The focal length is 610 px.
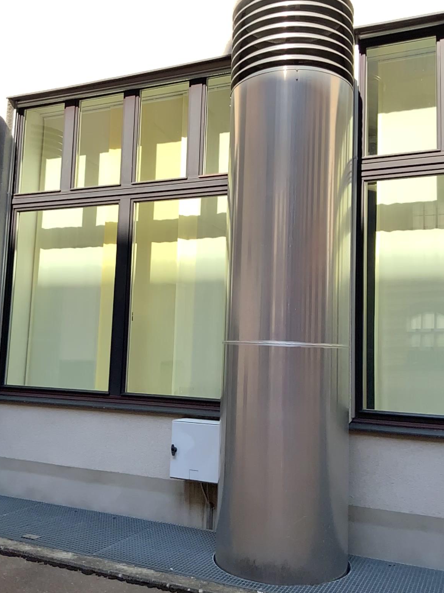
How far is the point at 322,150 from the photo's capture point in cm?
360

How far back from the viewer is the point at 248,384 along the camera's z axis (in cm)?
356

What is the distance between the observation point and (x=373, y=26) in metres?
4.34

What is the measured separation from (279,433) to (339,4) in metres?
2.57

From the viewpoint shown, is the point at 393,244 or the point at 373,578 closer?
the point at 373,578

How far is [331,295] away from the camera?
3.62 meters

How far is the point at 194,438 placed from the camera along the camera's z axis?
433cm

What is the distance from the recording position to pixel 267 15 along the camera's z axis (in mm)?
3824

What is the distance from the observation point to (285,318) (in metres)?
3.53

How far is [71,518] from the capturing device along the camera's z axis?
453 centimetres

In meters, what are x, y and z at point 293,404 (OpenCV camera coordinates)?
(0.41, 0.61, 3.49)

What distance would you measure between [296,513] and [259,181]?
1903mm

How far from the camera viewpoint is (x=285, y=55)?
3.72 metres

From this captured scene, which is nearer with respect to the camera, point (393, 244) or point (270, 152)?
point (270, 152)

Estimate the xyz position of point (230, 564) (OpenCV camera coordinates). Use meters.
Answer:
(0.05, 1.52, 3.52)

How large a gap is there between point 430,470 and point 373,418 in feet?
1.54

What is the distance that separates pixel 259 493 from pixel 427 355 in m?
1.80

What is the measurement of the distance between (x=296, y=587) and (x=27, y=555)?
1.60 meters

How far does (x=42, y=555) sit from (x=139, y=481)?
117 centimetres

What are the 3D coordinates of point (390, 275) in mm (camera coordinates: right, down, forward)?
(1290, -160, 4703)

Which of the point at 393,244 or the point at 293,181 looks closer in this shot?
the point at 293,181
